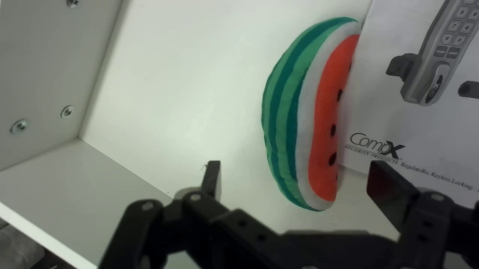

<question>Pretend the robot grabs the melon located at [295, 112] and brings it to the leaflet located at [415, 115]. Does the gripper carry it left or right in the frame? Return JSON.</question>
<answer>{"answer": "right"}</answer>
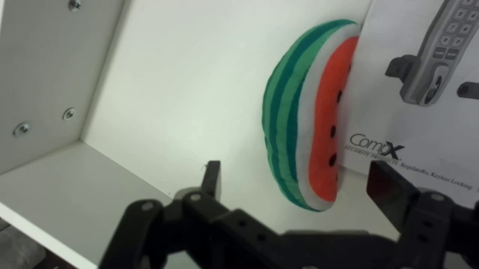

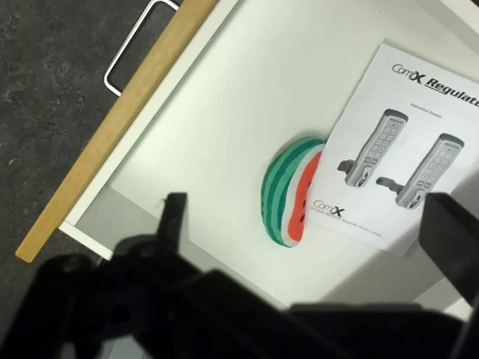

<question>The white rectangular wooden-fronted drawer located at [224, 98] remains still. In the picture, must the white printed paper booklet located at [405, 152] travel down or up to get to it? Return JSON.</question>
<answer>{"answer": "up"}</answer>
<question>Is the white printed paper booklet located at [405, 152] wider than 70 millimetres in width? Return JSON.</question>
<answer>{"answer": true}</answer>
